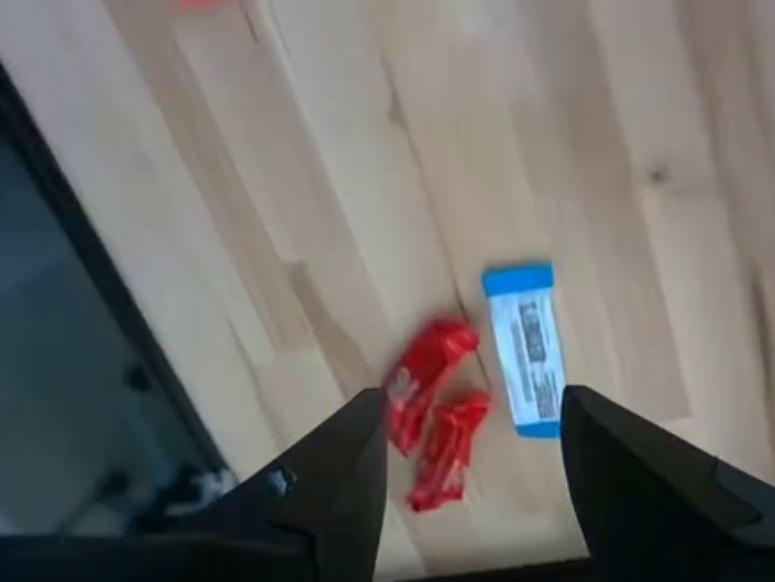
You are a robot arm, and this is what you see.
From where the picture was taken, the blue-and-white bar is about 29.0 cm away.
The breadth of the blue-and-white bar is about 3.2 cm.
